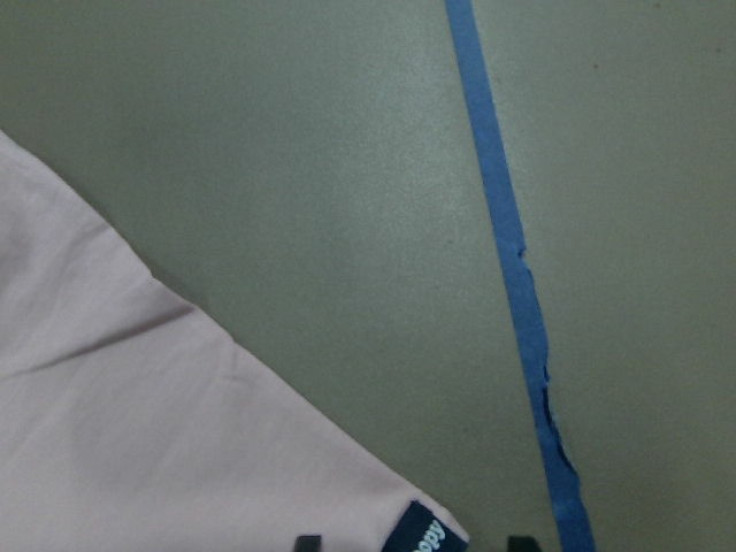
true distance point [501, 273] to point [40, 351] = 16 centimetres
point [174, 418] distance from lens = 17 centimetres
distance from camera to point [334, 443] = 17 centimetres
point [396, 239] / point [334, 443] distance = 7 centimetres
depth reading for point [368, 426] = 17 centimetres
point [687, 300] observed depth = 18 centimetres
